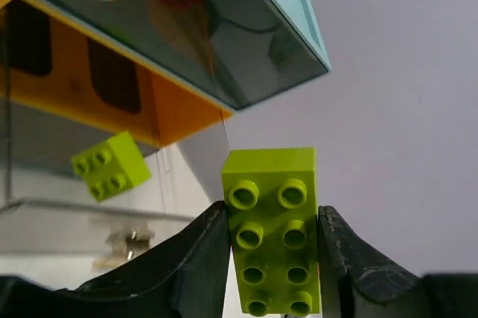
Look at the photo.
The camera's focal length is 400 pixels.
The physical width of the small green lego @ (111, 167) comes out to 35 mm.
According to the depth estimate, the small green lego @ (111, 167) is 226 mm from the camera.
